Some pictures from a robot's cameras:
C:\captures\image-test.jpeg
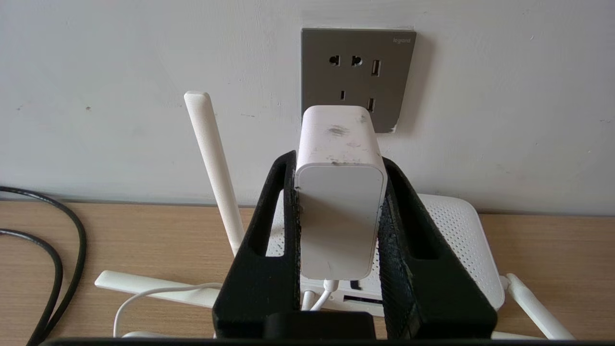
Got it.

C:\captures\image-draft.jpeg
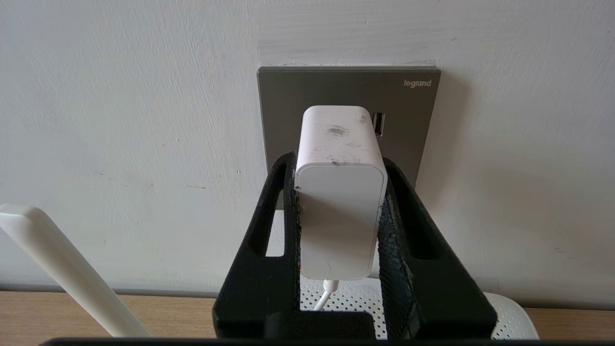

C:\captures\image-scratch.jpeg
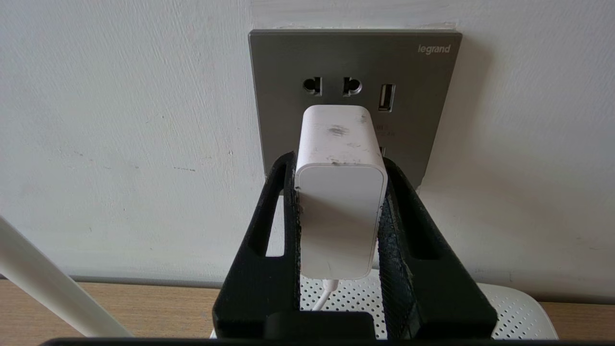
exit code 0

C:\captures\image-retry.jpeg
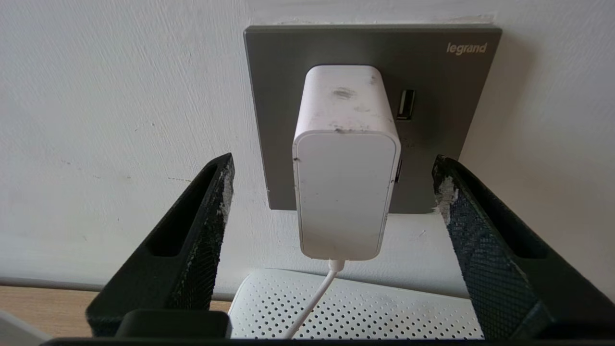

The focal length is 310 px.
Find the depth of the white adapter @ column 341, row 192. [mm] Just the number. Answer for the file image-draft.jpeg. 103
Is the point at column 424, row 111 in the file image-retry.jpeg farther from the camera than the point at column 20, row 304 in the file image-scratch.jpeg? No
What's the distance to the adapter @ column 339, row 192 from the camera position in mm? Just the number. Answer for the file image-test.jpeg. 104
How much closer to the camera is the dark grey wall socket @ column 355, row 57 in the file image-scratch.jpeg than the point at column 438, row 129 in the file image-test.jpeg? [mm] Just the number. 155
